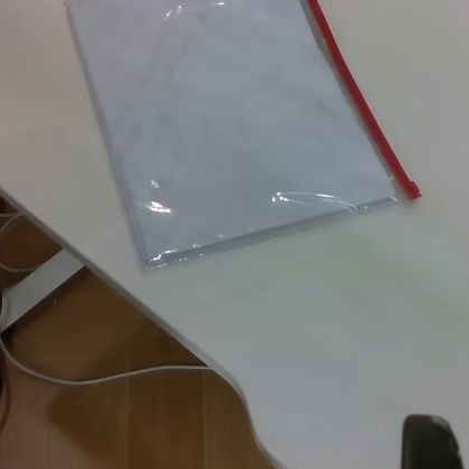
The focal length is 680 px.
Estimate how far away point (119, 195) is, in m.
0.57
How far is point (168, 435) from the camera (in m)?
1.27
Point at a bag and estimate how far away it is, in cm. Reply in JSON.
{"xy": [225, 124], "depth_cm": 61.7}
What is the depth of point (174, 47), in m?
0.66
